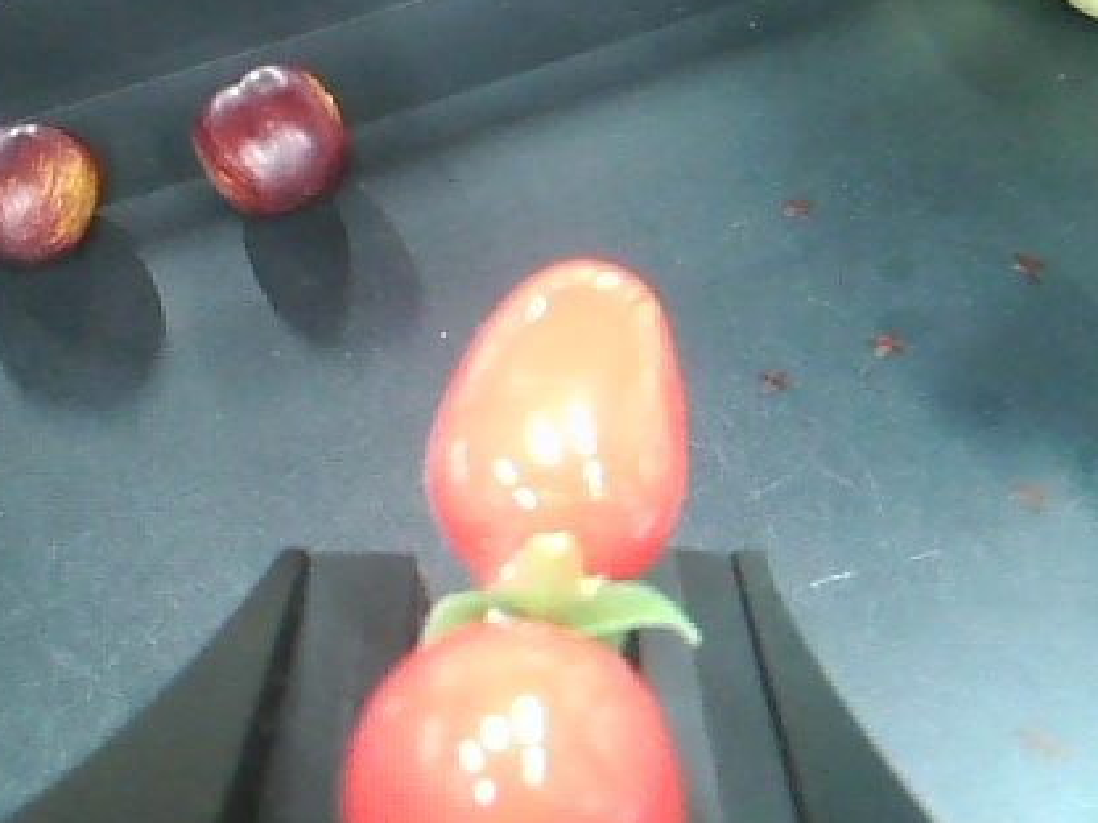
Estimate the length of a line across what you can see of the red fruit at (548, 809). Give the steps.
Real size ~ 2.1 cm
Endpoints: (341, 809), (684, 809)
Size in the image = 684 - 341 = 343 px
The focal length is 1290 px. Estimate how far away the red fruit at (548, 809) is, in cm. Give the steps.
Depth = focal length * real size / size in the image = 1290 * 2.1 / 343 = 7.9 cm
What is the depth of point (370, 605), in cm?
10.8
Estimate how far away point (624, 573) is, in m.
0.111
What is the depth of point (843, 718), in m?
0.093
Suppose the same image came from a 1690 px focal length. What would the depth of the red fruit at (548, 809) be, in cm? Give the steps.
Depth = focal length * real size / size in the image = 1690 * 2.1 / 343 = 10.3 cm
